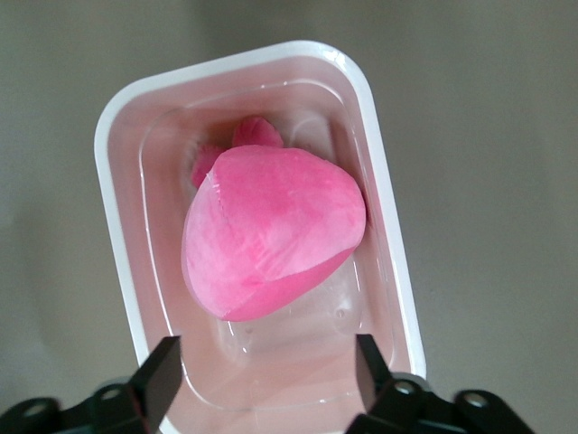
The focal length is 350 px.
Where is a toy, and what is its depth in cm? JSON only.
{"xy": [271, 235], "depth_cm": 26.2}
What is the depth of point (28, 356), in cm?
46.0
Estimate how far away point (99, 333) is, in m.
0.451
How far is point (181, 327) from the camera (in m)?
0.355
